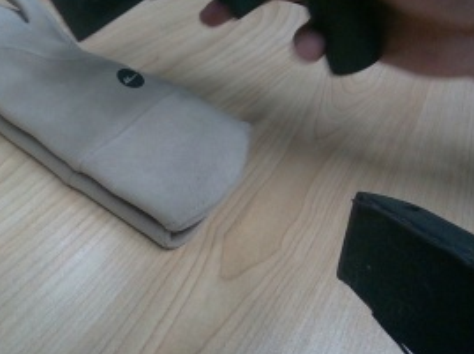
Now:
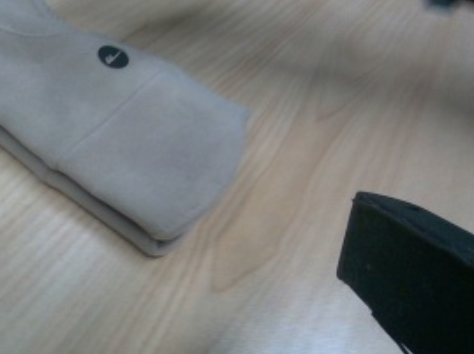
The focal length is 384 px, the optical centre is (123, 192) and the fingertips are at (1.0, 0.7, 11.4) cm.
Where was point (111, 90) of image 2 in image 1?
[129, 105]
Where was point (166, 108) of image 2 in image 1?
[178, 121]
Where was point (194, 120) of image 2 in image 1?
[203, 132]
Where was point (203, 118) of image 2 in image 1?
[211, 130]
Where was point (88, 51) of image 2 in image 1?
[109, 73]
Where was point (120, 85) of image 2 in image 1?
[137, 101]
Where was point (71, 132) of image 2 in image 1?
[93, 140]
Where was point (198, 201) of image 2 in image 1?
[207, 197]
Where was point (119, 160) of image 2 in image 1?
[136, 163]
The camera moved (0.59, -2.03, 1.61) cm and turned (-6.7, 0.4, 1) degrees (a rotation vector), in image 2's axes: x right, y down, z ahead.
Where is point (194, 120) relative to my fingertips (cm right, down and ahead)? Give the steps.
Same point in image 1: (203, 132)
Lens distortion: small
Corrected for the turn = (203, 132) rotated by (6.7, -0.4, -1) degrees = (201, 84)
Shift in y = 84 - 120 = -36 px
Pixels from centre = 84 - 192 = -108 px
Depth = (focal length * move down - pixels from centre * move ahead) / shift = (384 * (-2.03) - (-108) * 1.61) / (-36) = (-779.52 - (-173.88)) / (-36) = -605.64 / (-36) = 16.8 cm
Right of the camera = (x - centre x) * depth / focal length = (194 - 123) * 16.8 / 384 = 3.1 cm
Down from the camera = (y - centre y) * depth / focal length = (120 - 192) * 16.8 / 384 = -3.2 cm
Offset = (right, down, depth) - fingertips = (3.1, -3.2, 16.8) - (1.0, 0.7, 11.4) = (2.1, -3.9, 5.4) cm
Would closing now pinch that exact spot? no
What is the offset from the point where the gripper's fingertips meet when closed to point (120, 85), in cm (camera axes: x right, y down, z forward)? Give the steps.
Same point in image 1: (137, 101)
Lens distortion: small
Corrected for the turn = (137, 101) rotated by (6.7, -0.4, -1) degrees = (133, 52)
Shift in y = 52 - 85 = -33 px
Pixels from centre = 52 - 192 = -140 px
Depth = (focal length * move down - pixels from centre * move ahead) / shift = (384 * (-2.03) - (-140) * 1.61) / (-33) = (-779.52 - (-225.4)) / (-33) = -554.12 / (-33) = 16.8 cm
Right of the camera = (x - centre x) * depth / focal length = (120 - 123) * 16.8 / 384 = -0.1 cm
Down from the camera = (y - centre y) * depth / focal length = (85 - 192) * 16.8 / 384 = -4.7 cm
Offset = (right, down, depth) - fingertips = (-0.1, -4.7, 16.8) - (1.0, 0.7, 11.4) = (-1.1, -5.4, 5.4) cm
Would closing now pinch that exact spot? no
